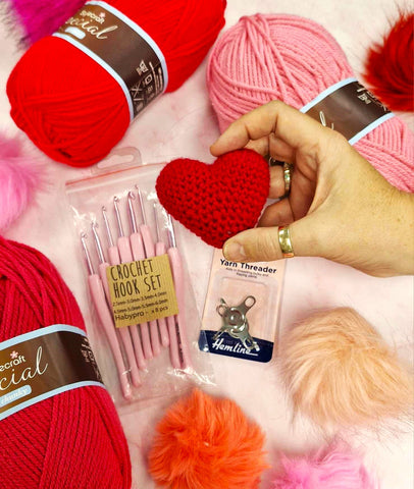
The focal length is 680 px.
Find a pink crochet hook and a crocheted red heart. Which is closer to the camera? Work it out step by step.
Pink crochet hook: at (105, 320), depth ~ 52.3 cm
Crocheted red heart: at (215, 194), depth ~ 41.6 cm
Comparison: 41.6 < 52.3
Closer: crocheted red heart
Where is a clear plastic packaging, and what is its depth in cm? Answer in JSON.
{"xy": [136, 284], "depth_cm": 52.1}
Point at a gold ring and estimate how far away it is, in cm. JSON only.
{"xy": [286, 241], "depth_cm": 42.3}
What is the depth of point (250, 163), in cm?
42.5
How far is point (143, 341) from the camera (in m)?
0.53
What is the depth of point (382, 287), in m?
0.55
